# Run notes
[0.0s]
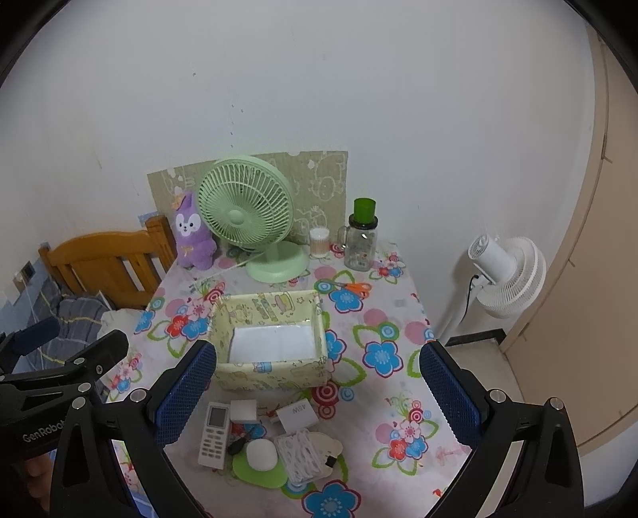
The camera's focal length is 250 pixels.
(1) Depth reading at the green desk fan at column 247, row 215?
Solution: Approx. 45 cm.
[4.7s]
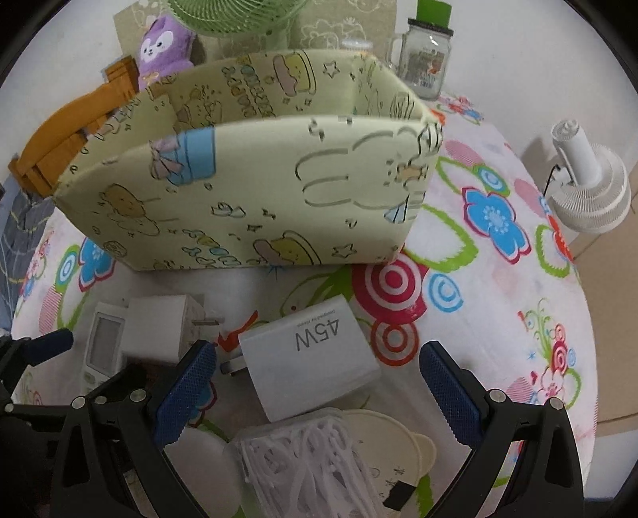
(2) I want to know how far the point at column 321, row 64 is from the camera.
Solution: Approx. 15 cm.
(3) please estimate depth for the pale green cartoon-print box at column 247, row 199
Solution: Approx. 9 cm.
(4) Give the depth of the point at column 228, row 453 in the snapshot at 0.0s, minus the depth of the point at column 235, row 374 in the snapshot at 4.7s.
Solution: 18 cm.
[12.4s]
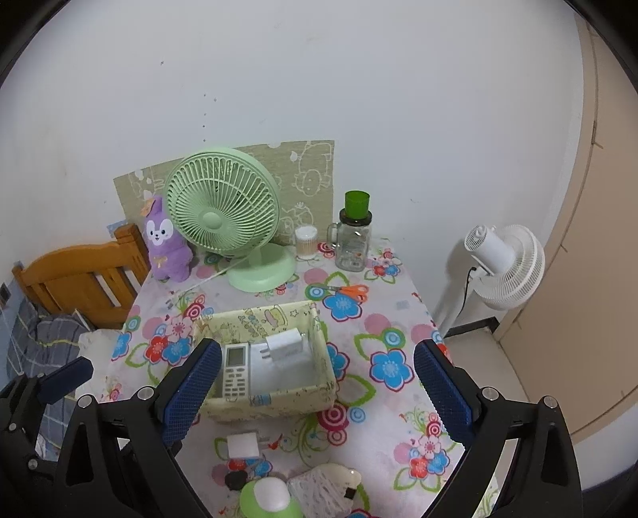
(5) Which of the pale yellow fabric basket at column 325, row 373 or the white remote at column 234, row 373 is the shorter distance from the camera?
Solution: The pale yellow fabric basket.
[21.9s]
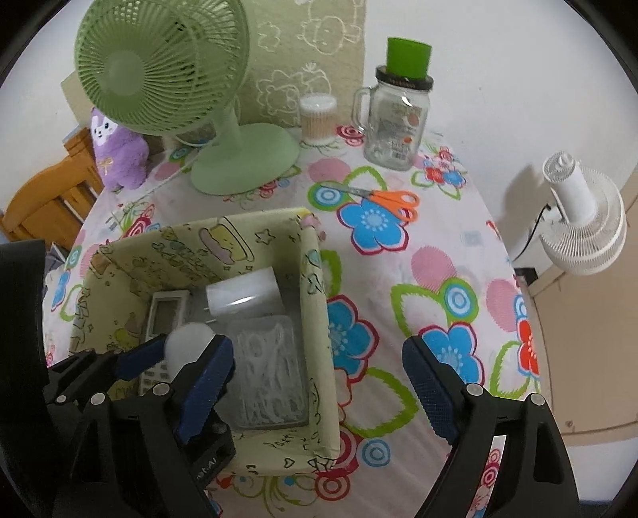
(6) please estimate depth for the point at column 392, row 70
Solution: Approx. 20 cm.
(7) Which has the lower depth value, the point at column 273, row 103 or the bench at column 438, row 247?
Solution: The bench at column 438, row 247.
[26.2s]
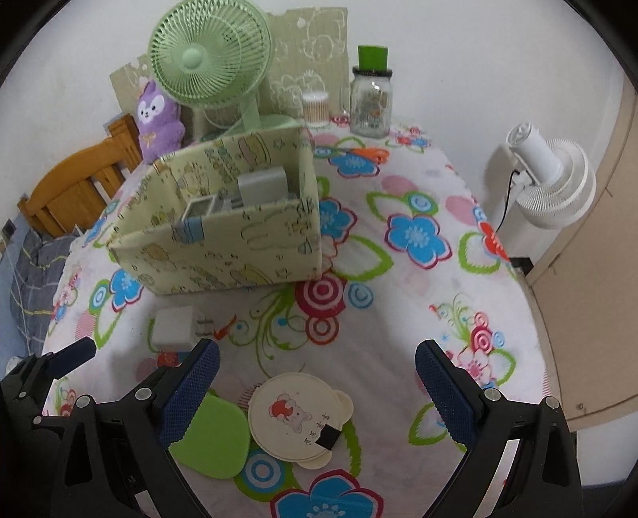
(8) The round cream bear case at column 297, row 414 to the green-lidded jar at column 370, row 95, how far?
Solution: Approx. 47 cm.
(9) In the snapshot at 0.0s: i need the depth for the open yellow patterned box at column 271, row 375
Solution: Approx. 35 cm.
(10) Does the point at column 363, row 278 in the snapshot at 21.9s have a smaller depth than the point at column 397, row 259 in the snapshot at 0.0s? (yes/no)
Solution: Yes.
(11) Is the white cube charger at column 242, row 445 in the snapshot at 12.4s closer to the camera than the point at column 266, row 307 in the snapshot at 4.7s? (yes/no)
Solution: No.
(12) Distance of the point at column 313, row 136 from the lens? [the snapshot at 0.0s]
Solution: Approx. 56 cm.
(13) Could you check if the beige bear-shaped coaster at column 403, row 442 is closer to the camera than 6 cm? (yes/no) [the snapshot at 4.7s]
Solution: No.
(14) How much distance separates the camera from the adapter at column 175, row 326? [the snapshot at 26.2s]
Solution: Approx. 19 cm.
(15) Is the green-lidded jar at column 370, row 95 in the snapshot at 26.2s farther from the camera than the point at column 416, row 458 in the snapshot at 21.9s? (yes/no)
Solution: Yes.
